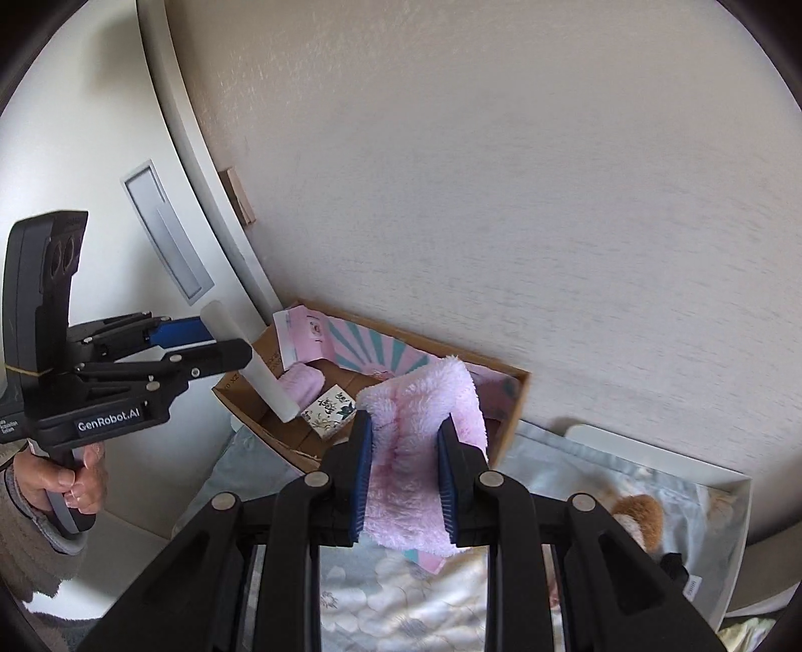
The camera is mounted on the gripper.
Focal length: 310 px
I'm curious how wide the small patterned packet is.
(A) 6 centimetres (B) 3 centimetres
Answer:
A
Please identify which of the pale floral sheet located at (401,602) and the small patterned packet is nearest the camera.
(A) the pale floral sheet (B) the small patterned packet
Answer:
A
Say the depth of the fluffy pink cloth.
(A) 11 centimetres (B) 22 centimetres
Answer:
A
